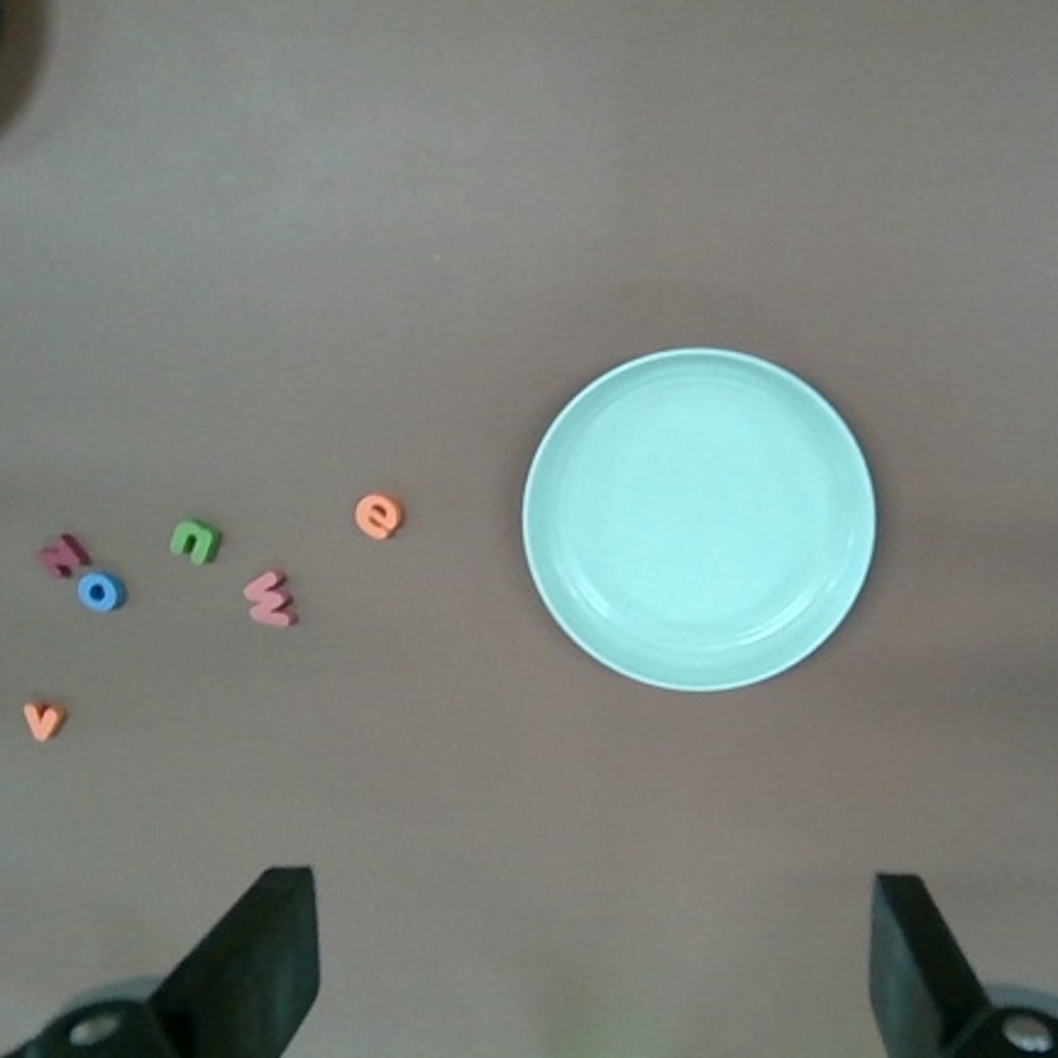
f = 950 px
**Question:** Does the plate at (700,504) fit in 10 cm of space side to side?
[A] No [B] Yes
**Answer:** [A]

